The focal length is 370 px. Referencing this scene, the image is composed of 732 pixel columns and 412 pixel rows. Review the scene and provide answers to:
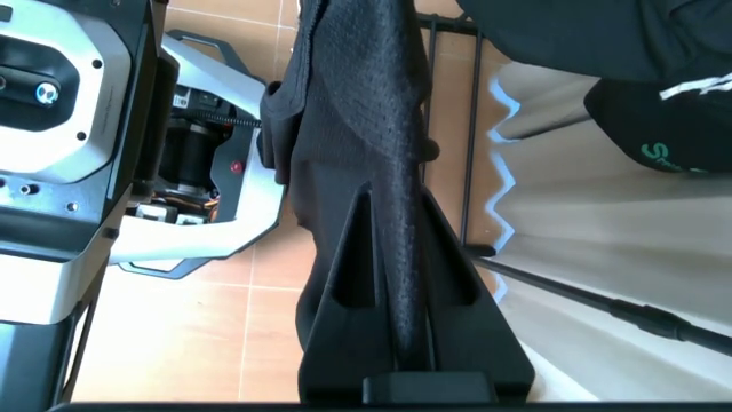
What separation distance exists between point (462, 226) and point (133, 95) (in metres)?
1.088

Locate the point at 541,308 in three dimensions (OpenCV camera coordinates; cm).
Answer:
(53.7, 31.1, 109.6)

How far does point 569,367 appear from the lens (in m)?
0.954

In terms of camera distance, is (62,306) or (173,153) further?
(173,153)

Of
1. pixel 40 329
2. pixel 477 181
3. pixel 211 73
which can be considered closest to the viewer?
pixel 40 329

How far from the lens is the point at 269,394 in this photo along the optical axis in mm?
1174

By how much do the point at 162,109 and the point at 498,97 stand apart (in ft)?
3.660

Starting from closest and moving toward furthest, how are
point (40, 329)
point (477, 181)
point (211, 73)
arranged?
point (40, 329), point (211, 73), point (477, 181)

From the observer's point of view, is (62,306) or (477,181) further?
(477,181)

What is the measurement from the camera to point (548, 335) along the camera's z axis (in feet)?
3.442

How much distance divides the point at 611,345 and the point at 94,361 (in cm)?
140.9

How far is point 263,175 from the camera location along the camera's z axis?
2.958ft

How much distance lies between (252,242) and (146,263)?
275mm

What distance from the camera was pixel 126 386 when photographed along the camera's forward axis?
111.0cm

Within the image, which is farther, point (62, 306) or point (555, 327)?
point (555, 327)

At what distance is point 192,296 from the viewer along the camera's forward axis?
1.139m

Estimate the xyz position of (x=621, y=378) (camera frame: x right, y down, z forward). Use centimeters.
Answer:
(56.0, 37.6, 78.4)

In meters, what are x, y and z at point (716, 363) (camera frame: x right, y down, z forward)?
(0.590, 0.265, 0.605)

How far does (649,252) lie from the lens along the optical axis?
73.5cm

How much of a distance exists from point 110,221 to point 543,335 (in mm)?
1121

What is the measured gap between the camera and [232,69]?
90.6cm

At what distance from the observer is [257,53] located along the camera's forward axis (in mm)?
1140

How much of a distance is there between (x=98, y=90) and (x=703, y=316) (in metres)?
0.910
